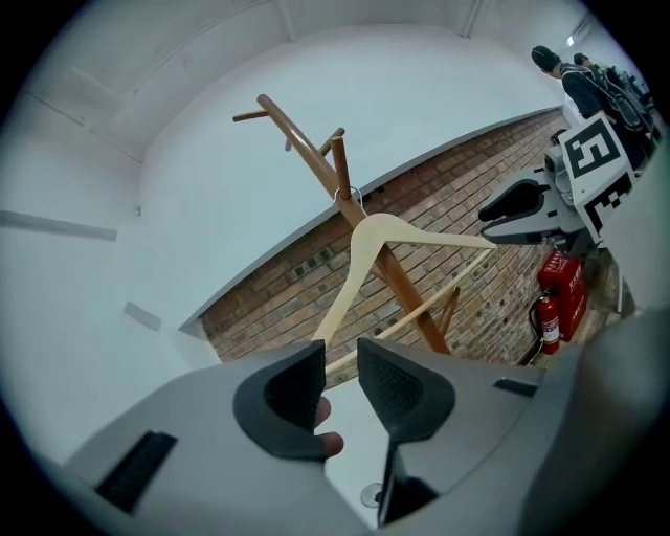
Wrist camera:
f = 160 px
[request] How far does the camera sit from the surface at (x=383, y=227)?
[reply] 21.8 centimeters
[request] quick q: the surface at (x=445, y=367) farther from cam than the surface at (x=311, y=325)?
[reply] nope
[request] What's the z-distance of the surface at (x=194, y=243) from the camera?
[reply] 60.9 centimeters
[request] Please tell me the depth of the surface at (x=226, y=250) as seen from the camera.
[reply] 58.7 centimeters
[request] In this picture, how far from the camera is the surface at (x=417, y=139)?
[reply] 51.9 centimeters
[request] Tell me how far into the scene the surface at (x=294, y=259) sits, measured from the camera.
[reply] 68.9 centimeters
